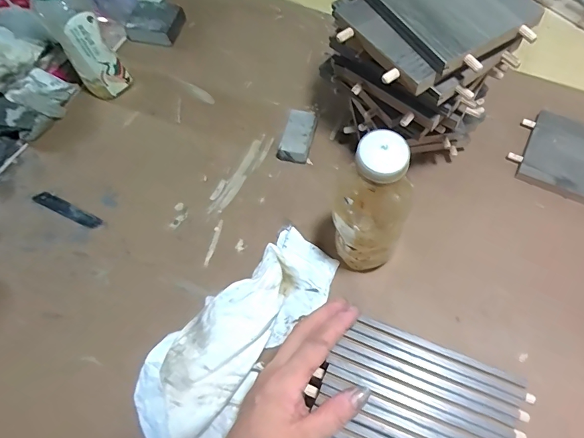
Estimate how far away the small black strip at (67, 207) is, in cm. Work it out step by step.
Endpoints: (37, 194), (100, 225)
Actual size ≈ 8.8 cm
Size in the image = √((100 - 37)² + (225 - 194)²) = 70 px
Focal length ≈ 410 px
Depth = focal length × actual size / size in the image = 410 × 8.8 / 70 = 51.5 cm
